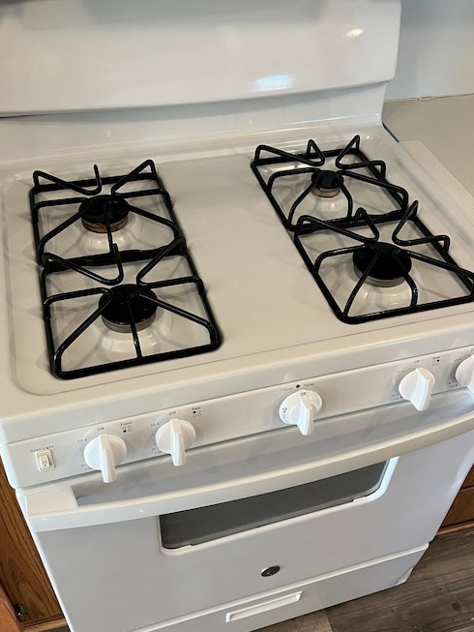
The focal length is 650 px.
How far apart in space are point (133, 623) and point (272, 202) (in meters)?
0.72

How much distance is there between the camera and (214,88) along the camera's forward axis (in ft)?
3.27

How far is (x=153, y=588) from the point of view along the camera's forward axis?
0.99 meters

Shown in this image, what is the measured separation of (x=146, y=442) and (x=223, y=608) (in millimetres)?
573

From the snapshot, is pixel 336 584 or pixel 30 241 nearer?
pixel 30 241

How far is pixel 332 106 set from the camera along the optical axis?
1.10 m

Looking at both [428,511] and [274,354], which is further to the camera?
[428,511]

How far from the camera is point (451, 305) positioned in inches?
31.6

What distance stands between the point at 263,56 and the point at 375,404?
1.82 feet

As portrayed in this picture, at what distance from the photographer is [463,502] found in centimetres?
139

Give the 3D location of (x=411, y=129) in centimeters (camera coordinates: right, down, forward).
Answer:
(32, -34, 121)

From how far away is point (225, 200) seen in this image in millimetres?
961

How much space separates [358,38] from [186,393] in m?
0.67

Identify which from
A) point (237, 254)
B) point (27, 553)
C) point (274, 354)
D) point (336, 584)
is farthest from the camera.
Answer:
point (336, 584)

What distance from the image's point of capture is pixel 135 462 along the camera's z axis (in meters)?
0.75

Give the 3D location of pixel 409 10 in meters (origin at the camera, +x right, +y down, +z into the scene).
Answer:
(0.31, -0.55, 1.18)

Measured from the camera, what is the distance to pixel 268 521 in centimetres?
98

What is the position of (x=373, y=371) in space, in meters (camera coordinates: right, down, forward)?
(0.16, 0.06, 0.76)

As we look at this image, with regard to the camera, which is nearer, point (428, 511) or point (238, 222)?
point (238, 222)

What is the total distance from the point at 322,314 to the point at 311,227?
0.16m

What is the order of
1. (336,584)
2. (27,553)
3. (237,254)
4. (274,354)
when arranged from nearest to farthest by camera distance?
(274,354), (237,254), (27,553), (336,584)

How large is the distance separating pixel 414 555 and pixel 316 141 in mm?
816

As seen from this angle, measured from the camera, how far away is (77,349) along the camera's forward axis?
74 centimetres
